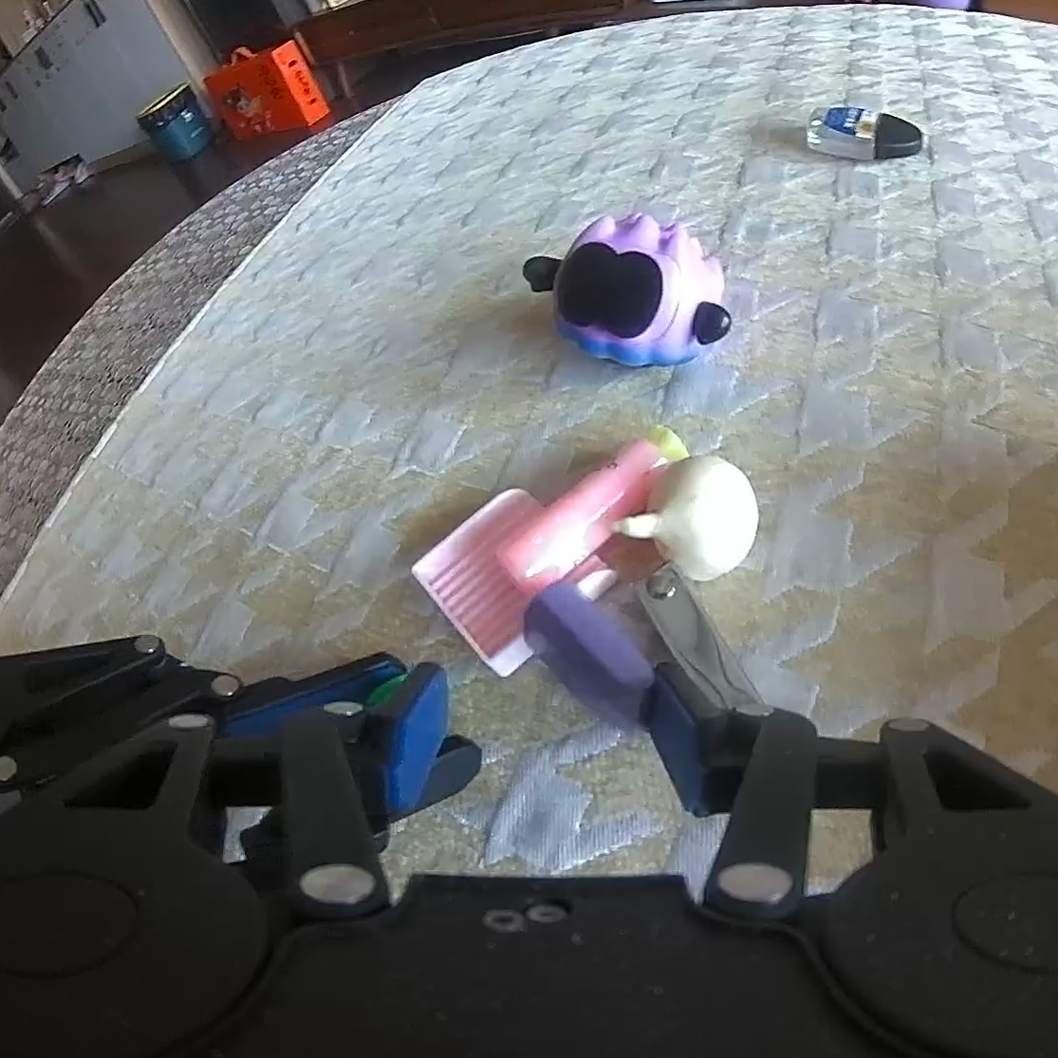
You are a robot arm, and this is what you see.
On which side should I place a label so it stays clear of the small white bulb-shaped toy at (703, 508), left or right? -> left
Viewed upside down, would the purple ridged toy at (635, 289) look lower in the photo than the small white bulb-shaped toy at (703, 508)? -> yes
